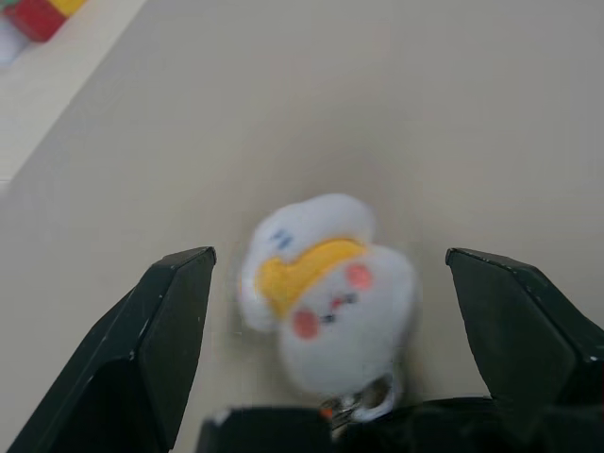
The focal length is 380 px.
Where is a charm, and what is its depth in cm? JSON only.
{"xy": [326, 297], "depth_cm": 10.8}
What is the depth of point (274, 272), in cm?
12.0
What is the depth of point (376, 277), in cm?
10.9
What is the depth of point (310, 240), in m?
0.121
